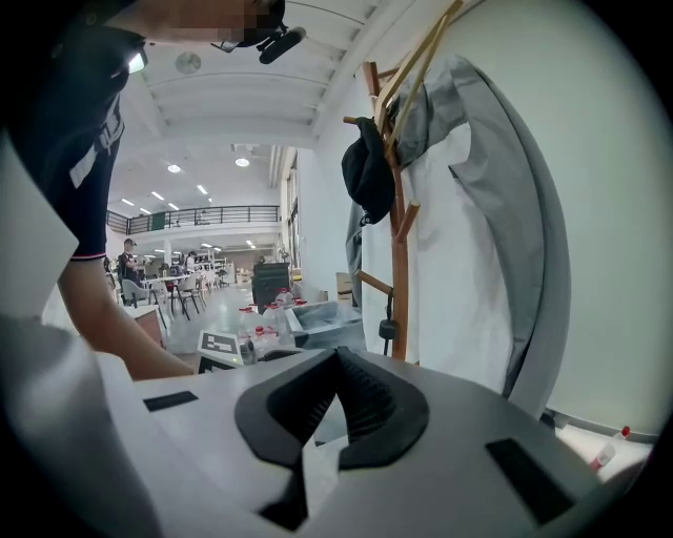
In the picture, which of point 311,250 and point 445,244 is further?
point 311,250

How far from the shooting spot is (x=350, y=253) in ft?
1.740

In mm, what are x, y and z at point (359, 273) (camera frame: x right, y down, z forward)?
(41, 10, 312)

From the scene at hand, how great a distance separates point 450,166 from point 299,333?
2.287ft

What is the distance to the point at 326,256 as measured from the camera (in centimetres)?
175.6

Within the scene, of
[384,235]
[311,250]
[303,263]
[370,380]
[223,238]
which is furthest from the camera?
[223,238]

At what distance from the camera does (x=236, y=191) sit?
4.820 m

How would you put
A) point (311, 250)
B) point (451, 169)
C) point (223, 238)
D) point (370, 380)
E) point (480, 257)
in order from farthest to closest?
point (223, 238) > point (311, 250) > point (480, 257) > point (451, 169) > point (370, 380)

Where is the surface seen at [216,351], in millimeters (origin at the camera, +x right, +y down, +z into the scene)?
(-163, 111, 166)

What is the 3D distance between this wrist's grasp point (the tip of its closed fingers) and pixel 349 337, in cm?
67.5

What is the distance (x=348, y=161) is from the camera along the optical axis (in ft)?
0.963

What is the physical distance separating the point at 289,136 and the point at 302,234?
167.5 centimetres

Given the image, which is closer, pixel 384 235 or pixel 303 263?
pixel 384 235

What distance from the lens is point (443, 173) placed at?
0.210m

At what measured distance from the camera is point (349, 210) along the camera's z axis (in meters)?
1.209

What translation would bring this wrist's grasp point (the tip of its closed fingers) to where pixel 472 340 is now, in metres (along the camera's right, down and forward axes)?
(0.188, 0.045, 0.059)

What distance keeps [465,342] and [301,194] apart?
10.486 feet

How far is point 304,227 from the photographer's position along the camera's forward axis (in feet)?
8.992

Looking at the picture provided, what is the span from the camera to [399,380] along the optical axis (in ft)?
0.206

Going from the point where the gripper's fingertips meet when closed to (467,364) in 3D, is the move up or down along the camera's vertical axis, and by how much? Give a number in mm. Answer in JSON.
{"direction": "down", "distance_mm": 83}

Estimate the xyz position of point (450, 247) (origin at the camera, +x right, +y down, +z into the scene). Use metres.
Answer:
(0.169, -0.032, 0.210)

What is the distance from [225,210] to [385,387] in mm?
7067

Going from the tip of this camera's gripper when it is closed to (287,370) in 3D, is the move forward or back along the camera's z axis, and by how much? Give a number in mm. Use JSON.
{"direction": "back", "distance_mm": 35}

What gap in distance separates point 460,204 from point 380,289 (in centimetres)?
20.6

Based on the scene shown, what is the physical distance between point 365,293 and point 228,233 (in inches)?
252.30

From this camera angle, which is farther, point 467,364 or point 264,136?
point 264,136

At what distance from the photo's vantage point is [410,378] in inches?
2.50
